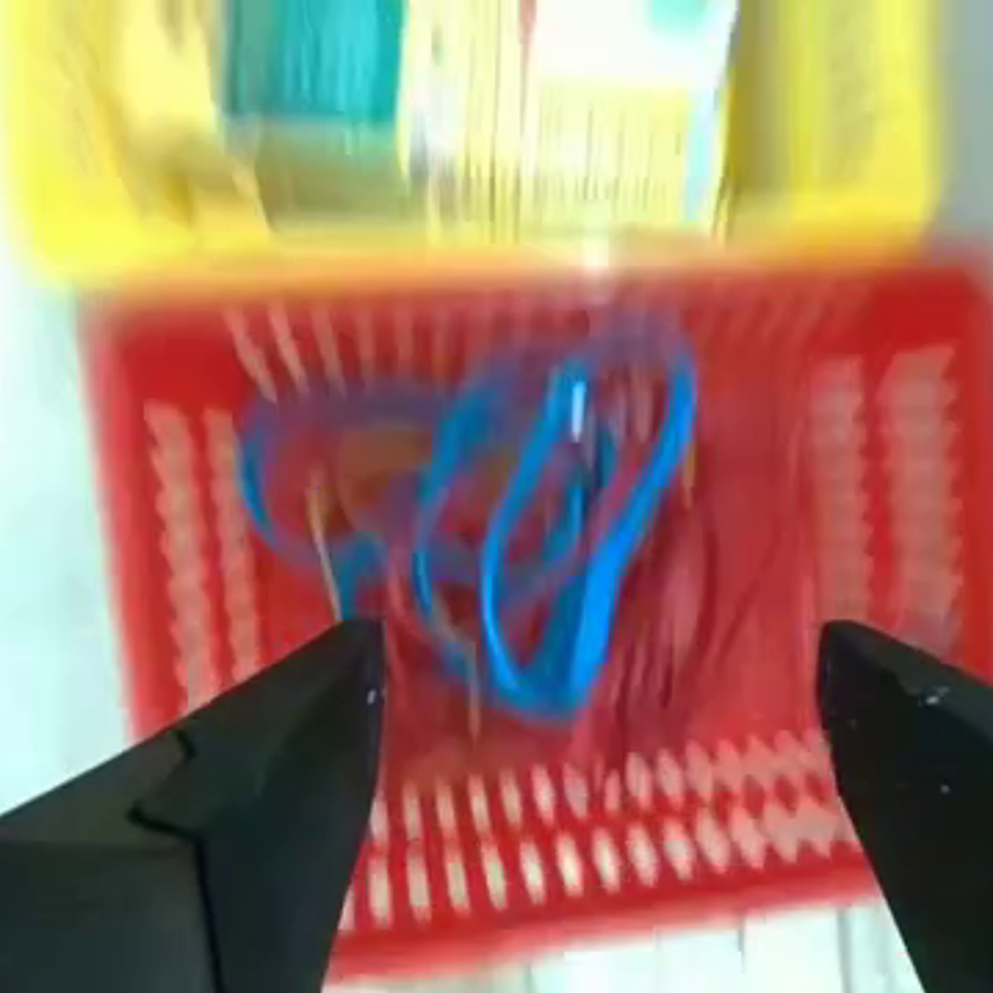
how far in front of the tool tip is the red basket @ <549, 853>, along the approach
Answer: Roughly 38 mm ahead of the tips.
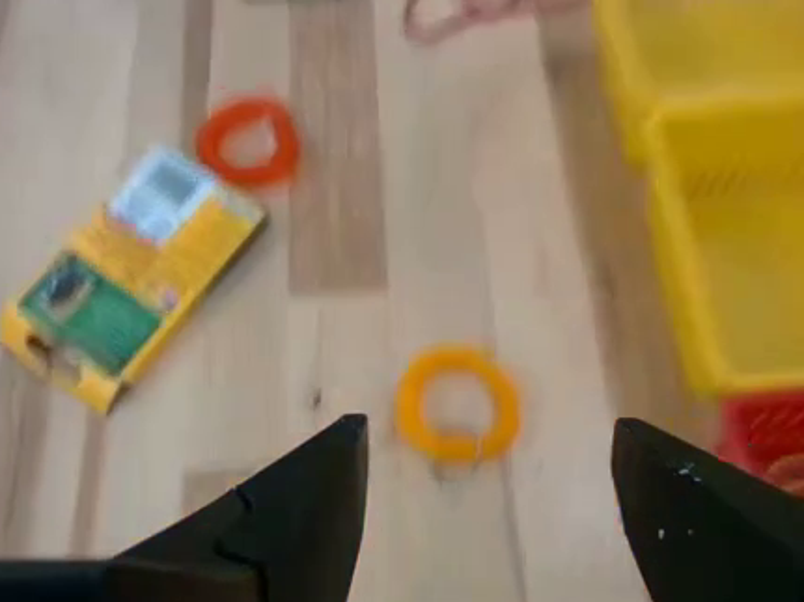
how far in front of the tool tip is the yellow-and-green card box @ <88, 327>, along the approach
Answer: Roughly 150 mm ahead of the tips.
